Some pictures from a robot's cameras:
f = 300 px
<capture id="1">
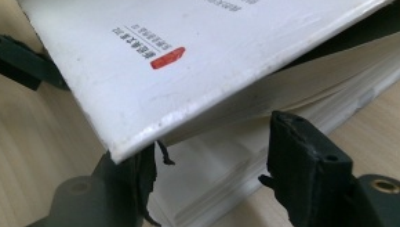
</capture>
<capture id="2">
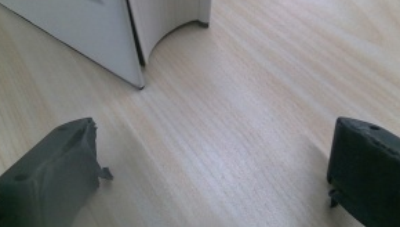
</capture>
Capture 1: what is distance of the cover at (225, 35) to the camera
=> approximately 8.2 cm
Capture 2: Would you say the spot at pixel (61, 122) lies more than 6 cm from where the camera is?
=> yes
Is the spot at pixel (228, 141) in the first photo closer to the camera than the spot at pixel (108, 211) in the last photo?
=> no
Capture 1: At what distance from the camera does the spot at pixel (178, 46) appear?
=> approximately 8.2 cm
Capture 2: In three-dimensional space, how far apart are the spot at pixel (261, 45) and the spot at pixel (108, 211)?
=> approximately 9.2 cm
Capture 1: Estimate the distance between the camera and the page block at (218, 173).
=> approximately 14.0 cm
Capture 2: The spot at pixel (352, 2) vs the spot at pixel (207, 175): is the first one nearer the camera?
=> no
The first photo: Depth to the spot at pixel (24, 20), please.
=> approximately 19.8 cm
